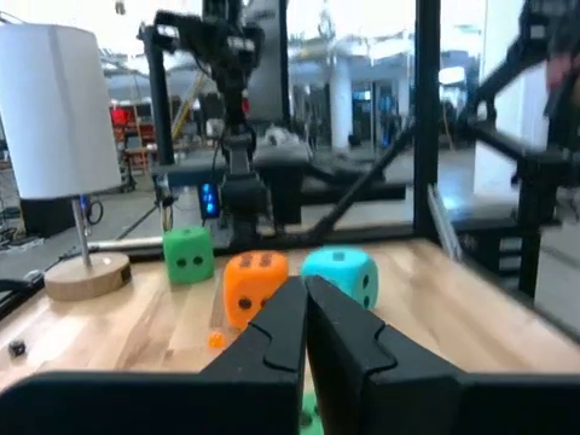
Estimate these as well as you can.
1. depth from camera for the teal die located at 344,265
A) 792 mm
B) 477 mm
B
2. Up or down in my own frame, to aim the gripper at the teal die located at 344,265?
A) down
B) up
A
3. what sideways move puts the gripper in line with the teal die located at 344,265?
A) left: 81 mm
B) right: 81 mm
B
